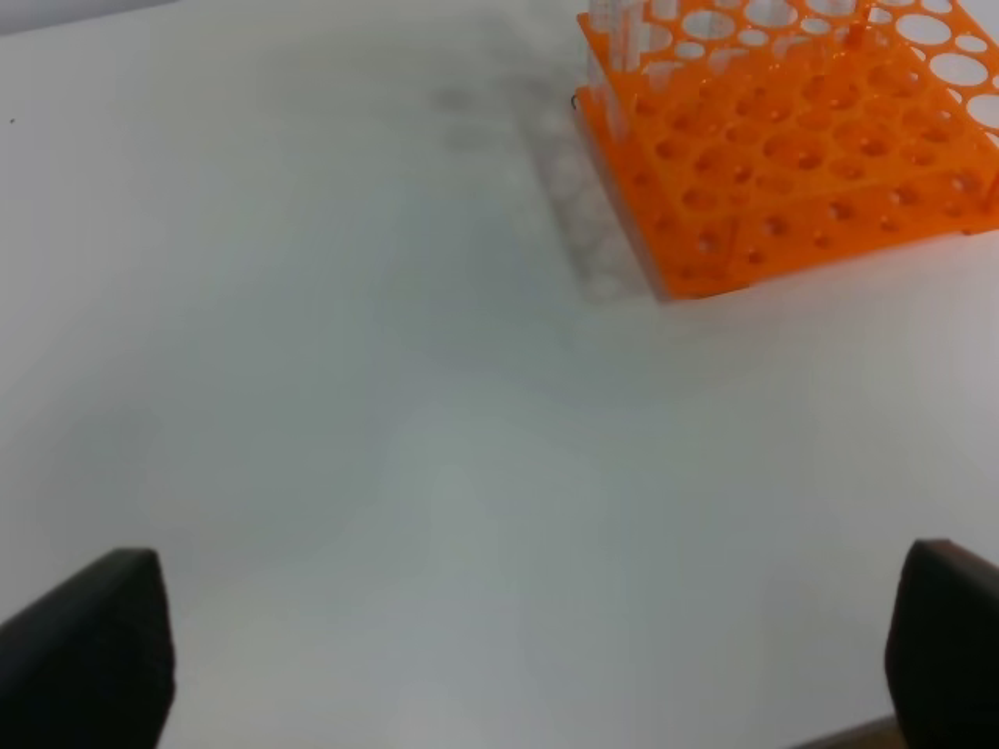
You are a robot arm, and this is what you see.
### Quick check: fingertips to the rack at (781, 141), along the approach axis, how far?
13.0 inches more.

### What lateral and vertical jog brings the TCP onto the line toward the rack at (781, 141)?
Slide 4.7 inches right and 0.3 inches up.

